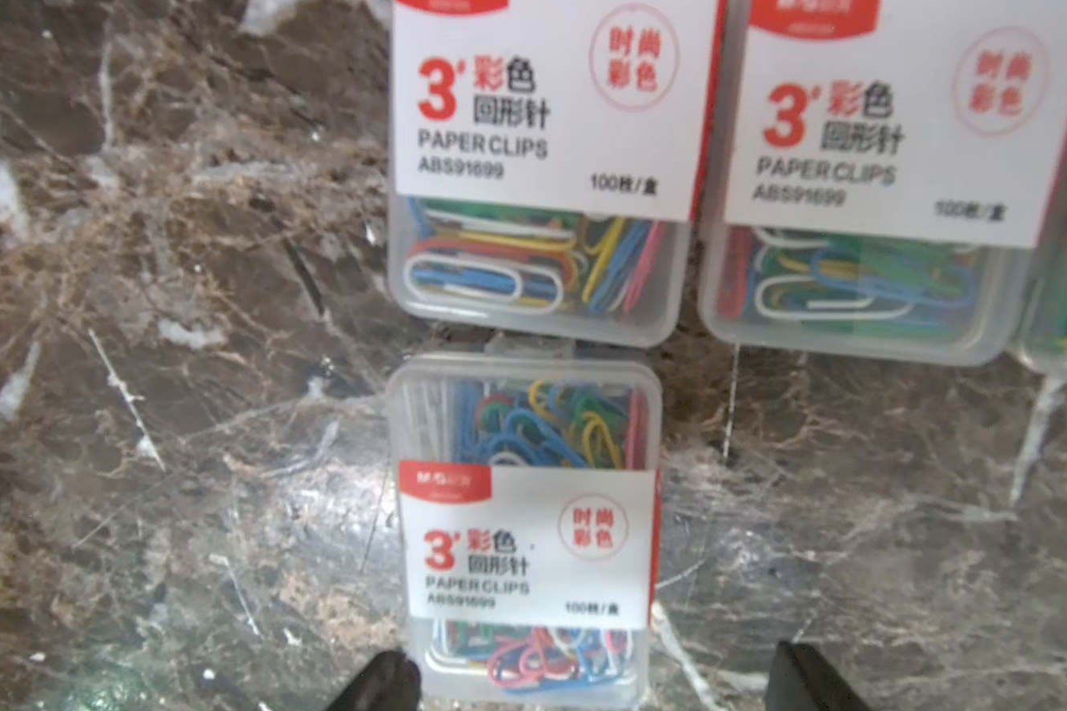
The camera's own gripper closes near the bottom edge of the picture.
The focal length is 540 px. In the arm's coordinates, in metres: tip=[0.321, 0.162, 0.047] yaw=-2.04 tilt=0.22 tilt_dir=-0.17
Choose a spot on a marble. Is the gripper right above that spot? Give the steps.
Marble: at (118, 334)
Going straight down, the gripper lands at: (602, 622)
Gap right in the picture ≈ -0.114 m
Gap up in the picture ≈ 0.049 m
Picture right, in the arm's axes = (cos(yaw), sin(yaw)) = (cos(-2.04), sin(-2.04)) = (-0.452, -0.892)
Picture up, in the arm's axes = (-sin(yaw), cos(yaw)) = (0.892, -0.452)
Move = gap right × picture right + gap up × picture up = -0.114 × (-0.452, -0.892) + 0.049 × (0.892, -0.452) = (0.095, 0.080) m
Target = tip + move = (0.321, 0.162) + (0.095, 0.080) = (0.416, 0.242) m
Distance to move = √(0.095² + 0.080²) = 0.124 m
Lined up (within 0.02 m)? 0.124 ≥ 0.02, so no
